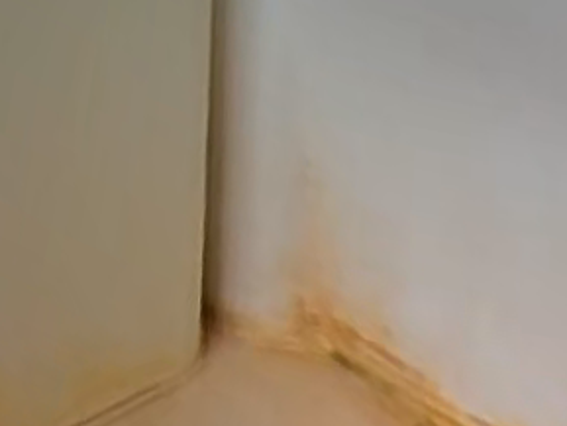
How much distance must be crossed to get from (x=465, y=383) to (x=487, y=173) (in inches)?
5.75

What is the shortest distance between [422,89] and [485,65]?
48 millimetres

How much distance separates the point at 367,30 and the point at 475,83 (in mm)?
69

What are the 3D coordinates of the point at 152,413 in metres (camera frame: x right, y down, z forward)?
(-0.083, 0.126, 0.785)

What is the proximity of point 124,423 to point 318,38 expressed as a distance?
271 mm

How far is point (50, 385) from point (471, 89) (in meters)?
0.308

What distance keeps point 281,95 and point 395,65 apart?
0.086m

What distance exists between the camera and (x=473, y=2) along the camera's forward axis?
2.028 feet

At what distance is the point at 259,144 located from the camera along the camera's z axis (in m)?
0.764

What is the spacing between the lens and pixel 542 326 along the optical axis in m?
0.701

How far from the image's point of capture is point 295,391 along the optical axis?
0.812m

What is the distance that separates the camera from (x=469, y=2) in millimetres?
620

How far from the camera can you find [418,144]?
707mm

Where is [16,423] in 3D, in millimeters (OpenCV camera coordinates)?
(-157, 123, 735)

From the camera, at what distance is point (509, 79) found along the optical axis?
642mm

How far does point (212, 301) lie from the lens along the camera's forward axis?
2.769ft

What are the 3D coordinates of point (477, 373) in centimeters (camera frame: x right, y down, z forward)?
(11.8, 9.8, 74.5)

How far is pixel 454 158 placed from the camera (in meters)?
0.697
